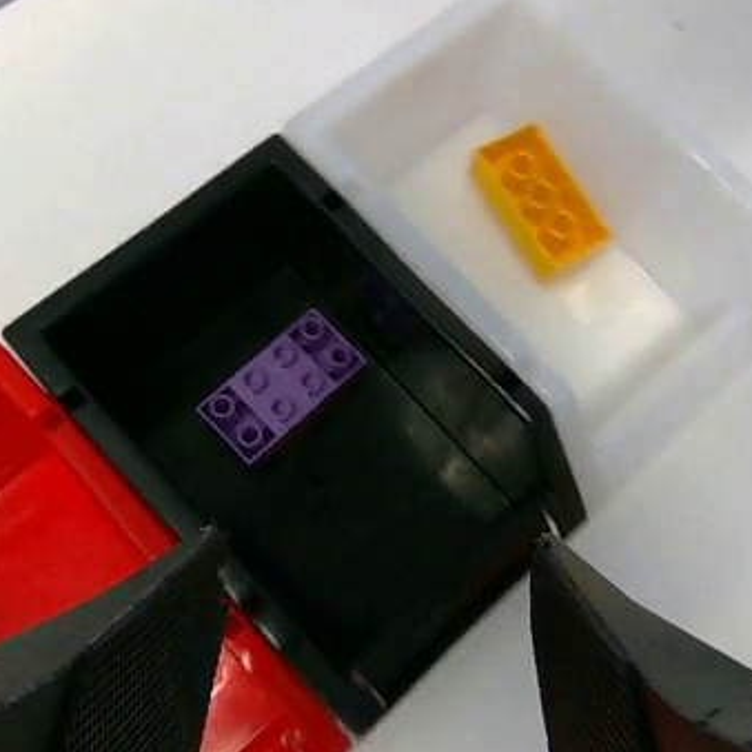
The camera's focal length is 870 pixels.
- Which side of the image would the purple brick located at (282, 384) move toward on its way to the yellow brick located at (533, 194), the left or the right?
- Right
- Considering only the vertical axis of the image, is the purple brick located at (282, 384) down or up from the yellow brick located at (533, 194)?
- Down
